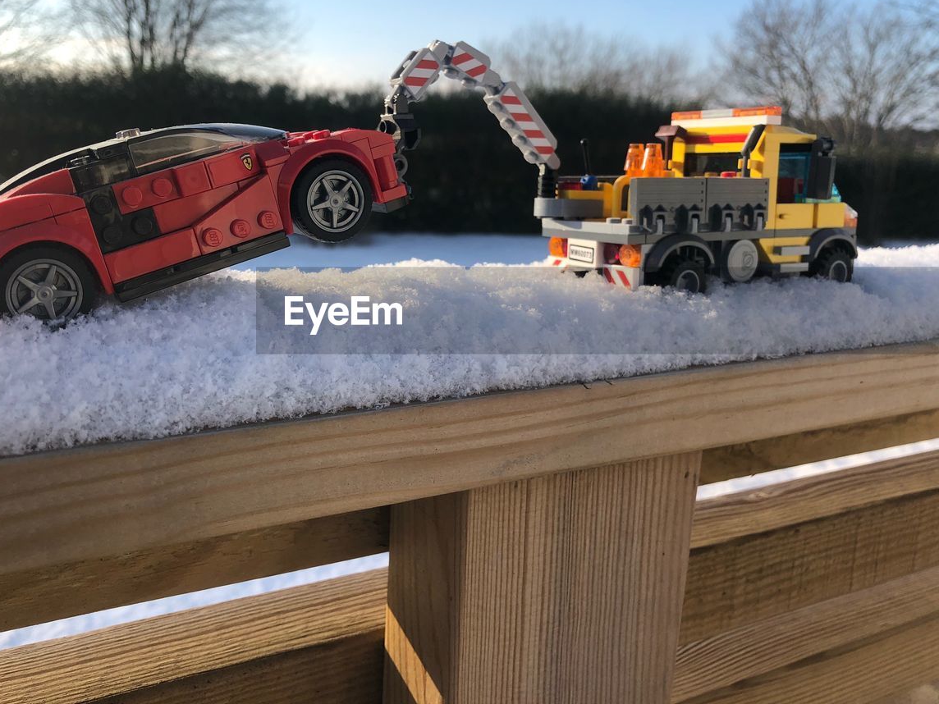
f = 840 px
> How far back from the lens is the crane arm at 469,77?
24.8 centimetres
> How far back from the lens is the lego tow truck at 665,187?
26.3 centimetres
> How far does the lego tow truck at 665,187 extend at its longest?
16.0 centimetres
